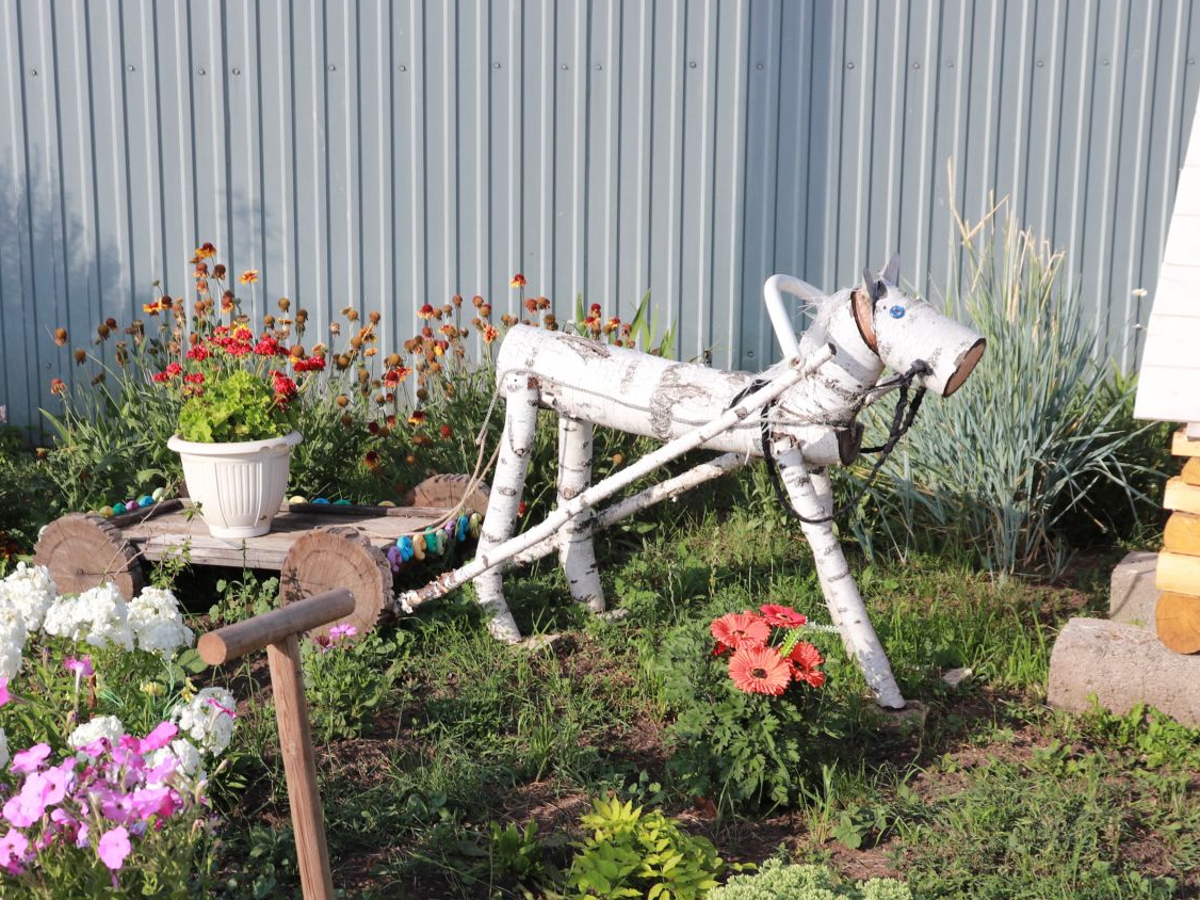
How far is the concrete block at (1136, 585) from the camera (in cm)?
589.1
